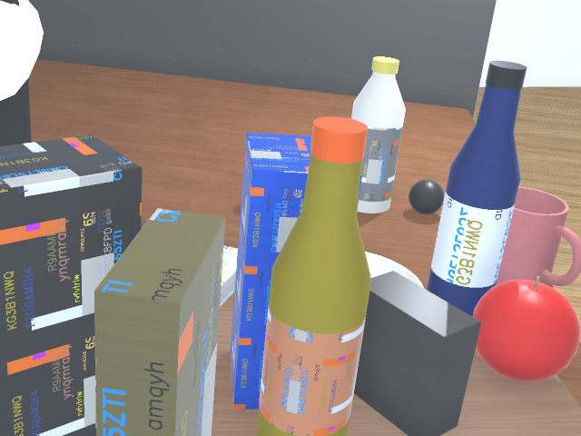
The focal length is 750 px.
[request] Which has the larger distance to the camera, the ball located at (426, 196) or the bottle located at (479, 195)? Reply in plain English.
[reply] For the ball located at (426, 196) versus the bottle located at (479, 195), the deeper object is the ball.
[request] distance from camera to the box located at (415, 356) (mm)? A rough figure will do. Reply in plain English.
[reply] Judging by eye, the box located at (415, 356) is 511 mm from the camera.
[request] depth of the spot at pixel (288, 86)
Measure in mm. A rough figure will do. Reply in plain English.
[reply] The z-distance from the camera to the spot at pixel (288, 86) is 1409 mm.
